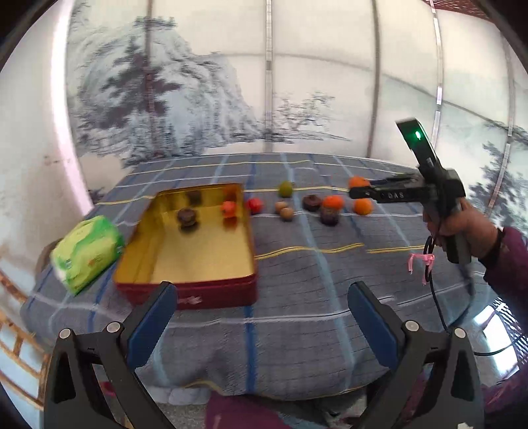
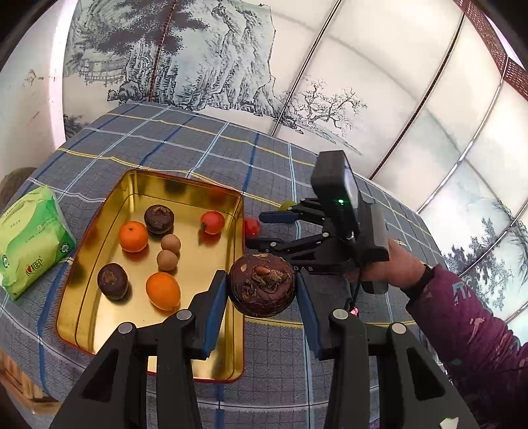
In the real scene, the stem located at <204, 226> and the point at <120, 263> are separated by 12.2 centimetres, point to point.
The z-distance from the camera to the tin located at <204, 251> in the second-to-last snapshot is 30.6 centimetres.
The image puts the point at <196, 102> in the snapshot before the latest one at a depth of 68.9 centimetres.
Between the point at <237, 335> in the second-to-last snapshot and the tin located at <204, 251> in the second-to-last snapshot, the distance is 15.2 centimetres.
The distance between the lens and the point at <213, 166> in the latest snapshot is 38.9 centimetres.
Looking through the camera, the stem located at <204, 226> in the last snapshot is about 26.0 centimetres away.
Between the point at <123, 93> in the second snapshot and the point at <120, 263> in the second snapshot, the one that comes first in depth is the point at <120, 263> in the second snapshot.
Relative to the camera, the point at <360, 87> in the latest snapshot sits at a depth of 56.3 centimetres.
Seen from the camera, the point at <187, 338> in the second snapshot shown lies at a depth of 6.5 centimetres.
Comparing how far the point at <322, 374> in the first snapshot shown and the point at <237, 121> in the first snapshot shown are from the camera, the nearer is the point at <322, 374> in the first snapshot shown.
